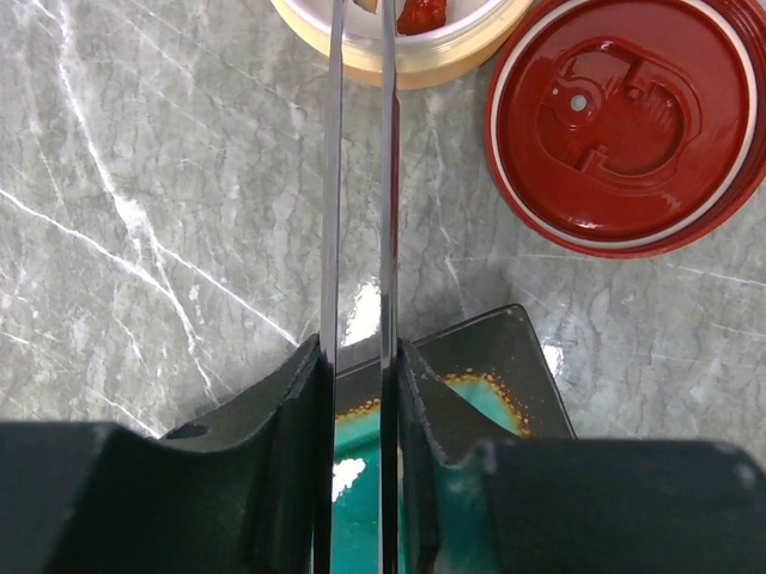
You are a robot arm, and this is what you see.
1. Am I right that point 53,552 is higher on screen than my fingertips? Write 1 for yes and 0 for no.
0.
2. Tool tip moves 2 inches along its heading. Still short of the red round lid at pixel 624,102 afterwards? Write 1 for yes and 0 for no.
1
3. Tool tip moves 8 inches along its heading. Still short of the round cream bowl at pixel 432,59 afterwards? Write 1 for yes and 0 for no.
0
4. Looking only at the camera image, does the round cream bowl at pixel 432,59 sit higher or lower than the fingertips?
In the camera image, the round cream bowl at pixel 432,59 appears higher than the fingertips.
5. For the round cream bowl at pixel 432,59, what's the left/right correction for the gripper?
23 millimetres right to line up with the round cream bowl at pixel 432,59.
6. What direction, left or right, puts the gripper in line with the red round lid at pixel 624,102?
That's right.
